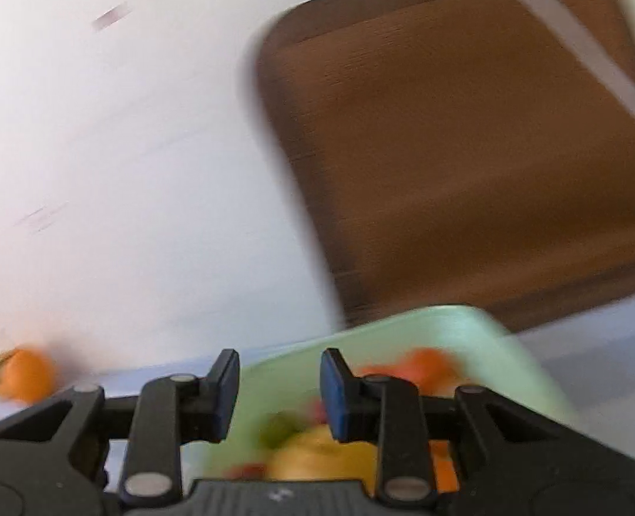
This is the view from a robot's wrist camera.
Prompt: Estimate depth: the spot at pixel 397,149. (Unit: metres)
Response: 0.350 metres

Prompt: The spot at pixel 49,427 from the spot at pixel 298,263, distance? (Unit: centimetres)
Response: 35.2 centimetres

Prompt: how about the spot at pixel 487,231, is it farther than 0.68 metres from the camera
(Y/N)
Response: N

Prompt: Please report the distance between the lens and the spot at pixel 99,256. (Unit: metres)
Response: 0.449 metres

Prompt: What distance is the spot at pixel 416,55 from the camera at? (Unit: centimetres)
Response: 31.8 centimetres

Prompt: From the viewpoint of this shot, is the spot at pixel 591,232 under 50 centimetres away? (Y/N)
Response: Y

